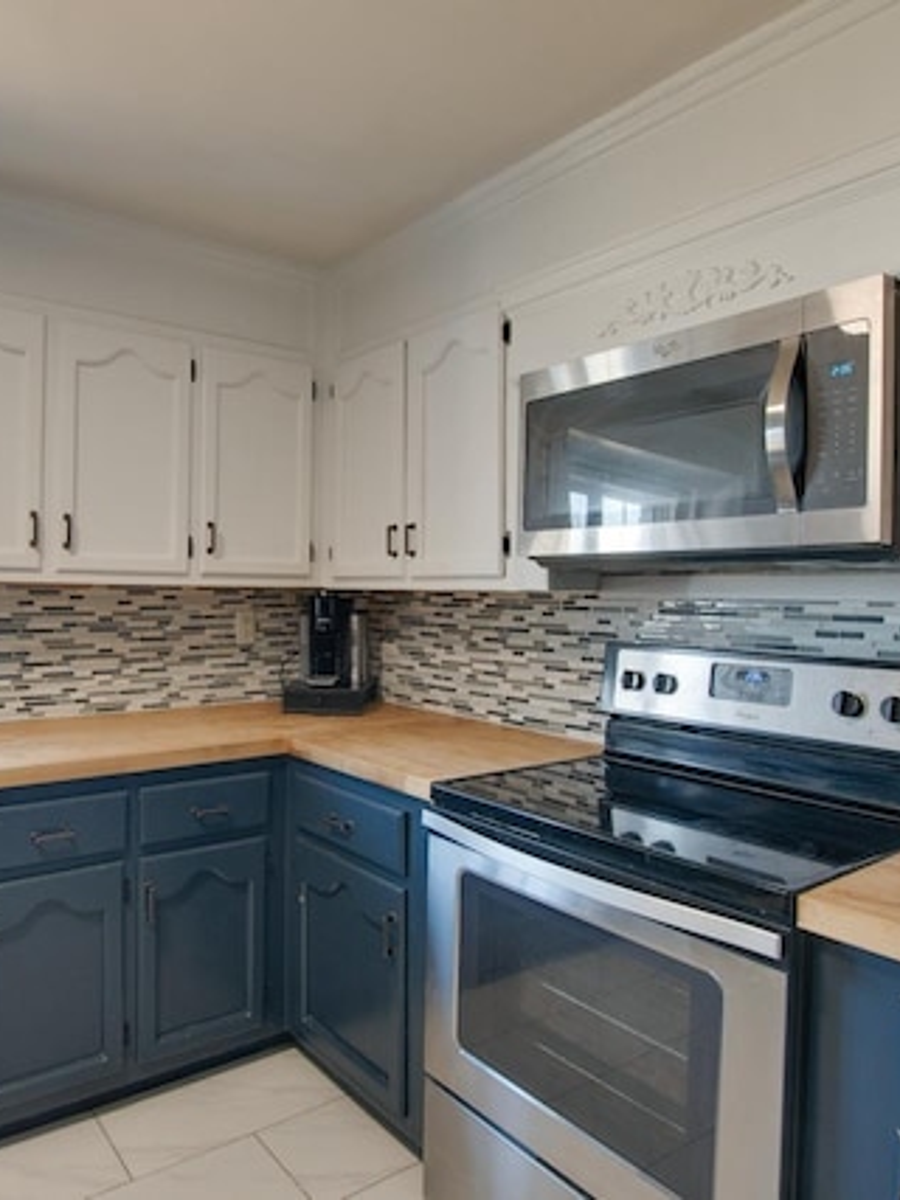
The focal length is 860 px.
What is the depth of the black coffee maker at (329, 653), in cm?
273.0
